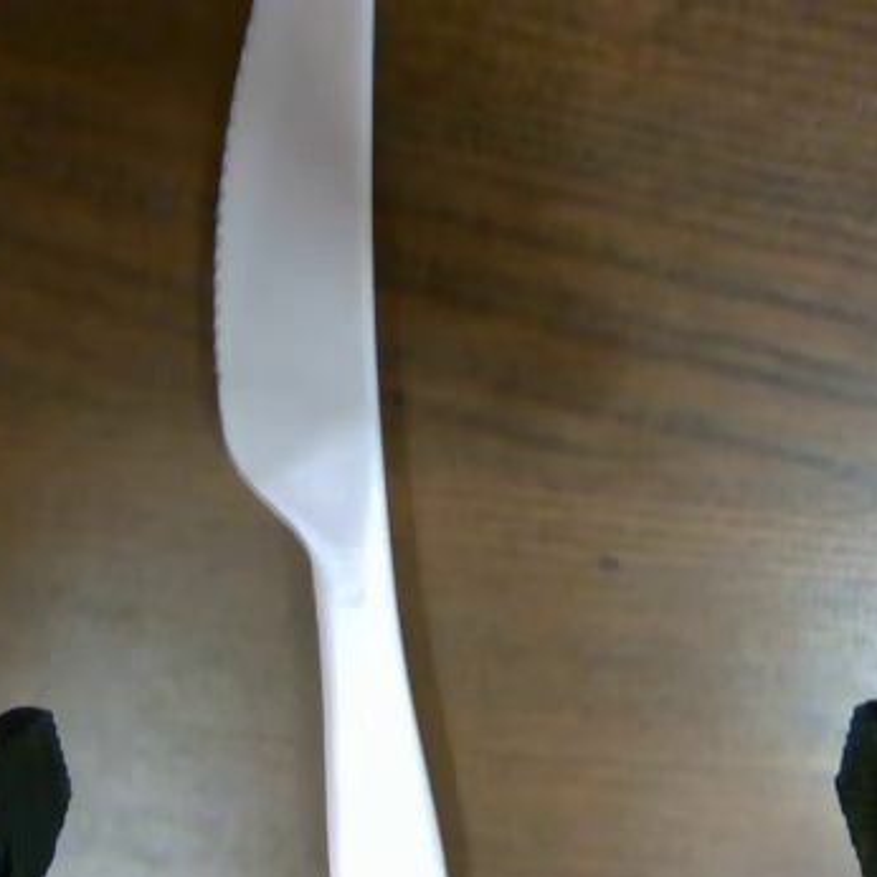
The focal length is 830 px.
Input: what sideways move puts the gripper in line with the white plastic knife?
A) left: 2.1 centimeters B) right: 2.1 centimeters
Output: A) left: 2.1 centimeters
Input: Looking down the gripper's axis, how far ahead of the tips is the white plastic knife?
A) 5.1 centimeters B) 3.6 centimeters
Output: B) 3.6 centimeters
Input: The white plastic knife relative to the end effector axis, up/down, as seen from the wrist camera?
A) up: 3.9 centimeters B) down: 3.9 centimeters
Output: A) up: 3.9 centimeters
